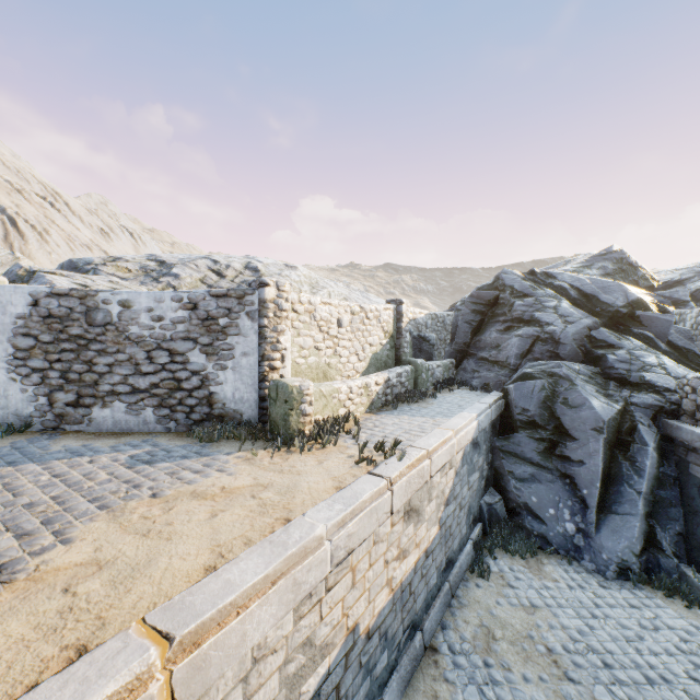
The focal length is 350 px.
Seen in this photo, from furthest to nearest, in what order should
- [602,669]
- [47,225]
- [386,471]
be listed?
[47,225] → [602,669] → [386,471]

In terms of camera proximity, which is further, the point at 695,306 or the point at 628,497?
the point at 695,306

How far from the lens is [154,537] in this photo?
12.1 ft

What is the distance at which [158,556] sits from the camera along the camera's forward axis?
3.40 m

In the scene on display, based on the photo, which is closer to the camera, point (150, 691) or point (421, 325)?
point (150, 691)

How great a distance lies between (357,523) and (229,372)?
4370 millimetres

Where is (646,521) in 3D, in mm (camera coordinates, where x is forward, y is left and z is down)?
(8242, -6993, 4031)

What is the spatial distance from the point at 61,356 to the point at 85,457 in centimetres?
262

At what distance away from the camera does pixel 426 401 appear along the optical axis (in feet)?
34.8

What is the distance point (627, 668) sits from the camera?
18.9ft

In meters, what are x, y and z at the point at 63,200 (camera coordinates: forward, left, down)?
(58.22, 47.58, -24.83)

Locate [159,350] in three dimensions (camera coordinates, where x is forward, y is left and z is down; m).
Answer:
(7.22, 3.94, 0.01)

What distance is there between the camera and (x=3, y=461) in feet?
18.7

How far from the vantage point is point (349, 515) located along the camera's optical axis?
411 cm

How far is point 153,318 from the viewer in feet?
23.6

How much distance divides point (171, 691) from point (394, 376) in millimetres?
8593

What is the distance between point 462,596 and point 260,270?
15062 mm

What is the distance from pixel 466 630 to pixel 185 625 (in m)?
6.08

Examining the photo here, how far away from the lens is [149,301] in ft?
23.5

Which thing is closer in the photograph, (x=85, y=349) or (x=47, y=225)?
(x=85, y=349)

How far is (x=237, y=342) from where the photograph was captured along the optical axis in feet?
23.7

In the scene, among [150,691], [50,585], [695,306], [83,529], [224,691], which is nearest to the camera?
[150,691]

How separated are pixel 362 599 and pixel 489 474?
7.05m
